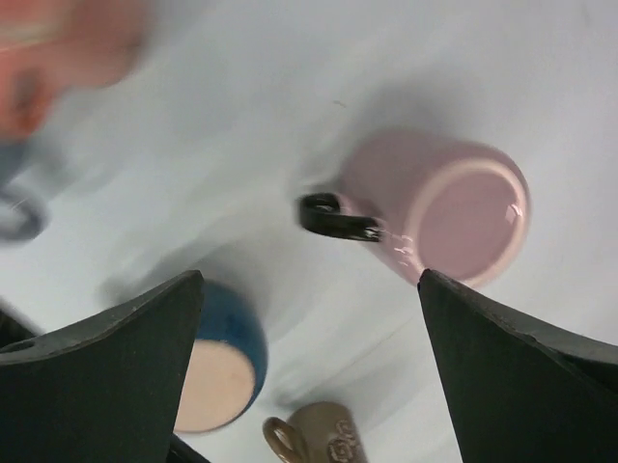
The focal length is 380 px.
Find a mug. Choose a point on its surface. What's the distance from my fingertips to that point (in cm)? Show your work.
Where the fingertips would meet: pixel (310, 276), depth: about 14.9 cm
Mug: pixel (432, 202), depth: about 18.4 cm
Ahead = object depth - fingertip depth = 18.4 - 14.9 = 3.5 cm
Right of the fingertips: about 5.9 cm
Down from the fingertips: about -3.2 cm
Total distance = sqrt(ahead^2 + right^2 + down^2) = sqrt(3.5^2 + 5.9^2 + (-3.2)^2) = 7.6 cm
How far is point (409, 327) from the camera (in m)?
0.317
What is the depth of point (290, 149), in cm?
24.4
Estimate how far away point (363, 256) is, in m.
0.283
